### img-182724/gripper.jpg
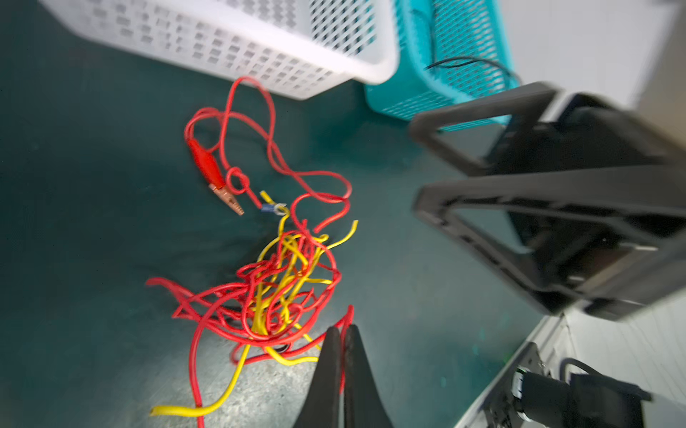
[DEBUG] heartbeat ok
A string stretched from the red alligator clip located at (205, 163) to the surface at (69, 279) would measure 11 cm.
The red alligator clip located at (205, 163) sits 20 cm from the camera.
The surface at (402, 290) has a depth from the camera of 30 cm.
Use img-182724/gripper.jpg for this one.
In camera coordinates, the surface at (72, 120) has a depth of 16 cm.
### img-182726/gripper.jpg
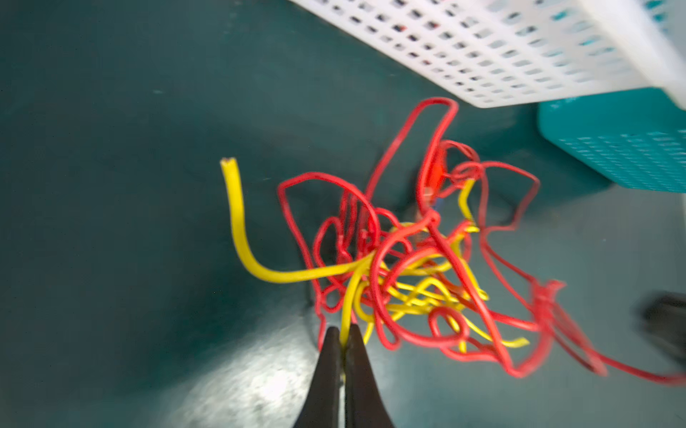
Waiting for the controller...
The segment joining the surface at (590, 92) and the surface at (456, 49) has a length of 8 cm.
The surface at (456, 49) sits 14 cm from the camera.
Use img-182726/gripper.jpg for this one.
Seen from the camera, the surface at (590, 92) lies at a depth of 13 cm.
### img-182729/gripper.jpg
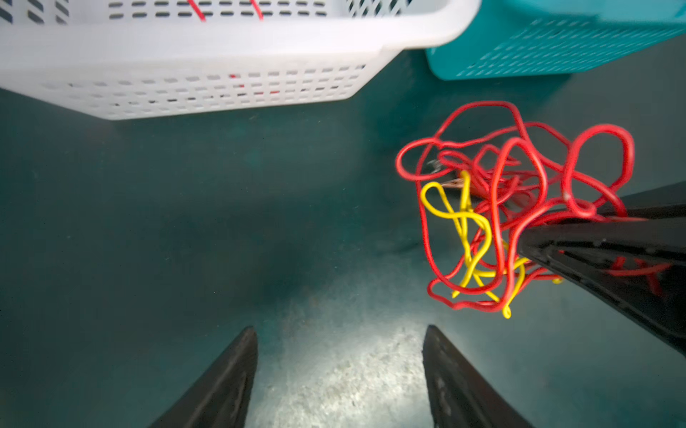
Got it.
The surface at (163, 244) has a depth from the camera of 16 cm.
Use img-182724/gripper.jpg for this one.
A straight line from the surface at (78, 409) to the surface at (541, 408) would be 53 cm long.
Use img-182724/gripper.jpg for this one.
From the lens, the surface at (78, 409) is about 14 cm away.
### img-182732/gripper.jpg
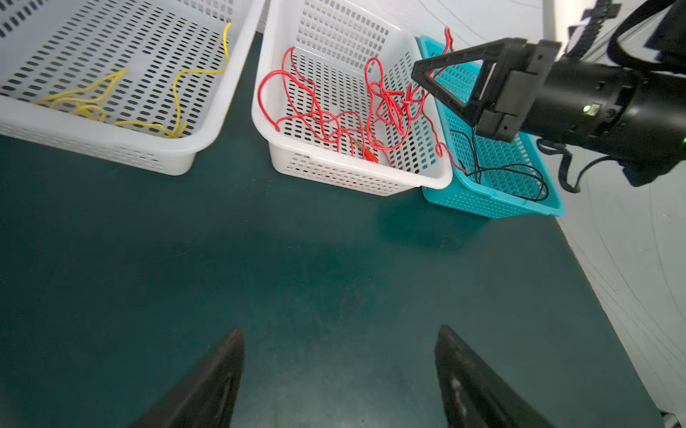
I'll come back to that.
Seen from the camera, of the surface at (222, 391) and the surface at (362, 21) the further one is the surface at (362, 21).
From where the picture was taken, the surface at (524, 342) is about 39 cm away.
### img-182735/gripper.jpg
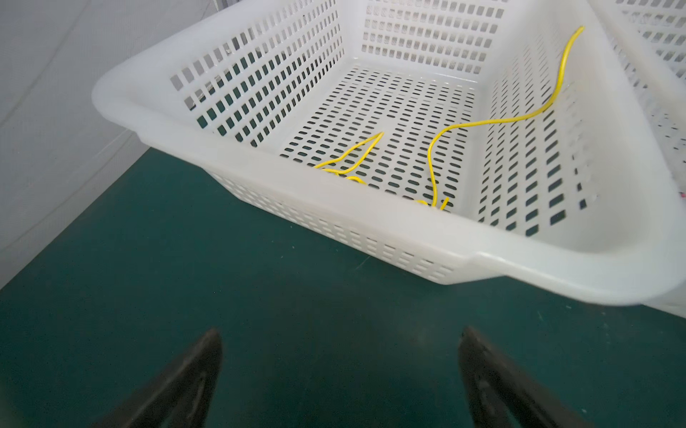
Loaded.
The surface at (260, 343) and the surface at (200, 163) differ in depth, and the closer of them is the surface at (200, 163).
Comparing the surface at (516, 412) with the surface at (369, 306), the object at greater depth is the surface at (369, 306).
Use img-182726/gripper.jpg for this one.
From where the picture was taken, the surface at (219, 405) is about 11 cm away.
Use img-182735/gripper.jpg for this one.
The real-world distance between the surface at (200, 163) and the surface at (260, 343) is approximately 11 cm.
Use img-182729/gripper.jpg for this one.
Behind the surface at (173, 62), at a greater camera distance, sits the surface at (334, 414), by 8 cm.
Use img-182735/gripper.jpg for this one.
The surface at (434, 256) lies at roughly 8 cm from the camera.
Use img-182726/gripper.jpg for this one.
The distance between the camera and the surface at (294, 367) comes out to 13 cm.
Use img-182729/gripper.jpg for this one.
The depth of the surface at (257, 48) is 9 cm.
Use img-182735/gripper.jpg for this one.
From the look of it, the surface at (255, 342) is 15 cm from the camera.
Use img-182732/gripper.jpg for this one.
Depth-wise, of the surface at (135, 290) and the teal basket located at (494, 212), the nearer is the surface at (135, 290).
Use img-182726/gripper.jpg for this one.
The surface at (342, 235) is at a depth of 14 cm.
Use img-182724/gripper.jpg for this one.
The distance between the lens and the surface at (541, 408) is 35 cm.
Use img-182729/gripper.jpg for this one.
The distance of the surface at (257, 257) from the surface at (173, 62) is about 12 cm.
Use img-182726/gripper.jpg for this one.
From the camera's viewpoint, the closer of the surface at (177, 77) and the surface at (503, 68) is the surface at (177, 77).
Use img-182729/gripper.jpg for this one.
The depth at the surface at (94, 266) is 15 cm.
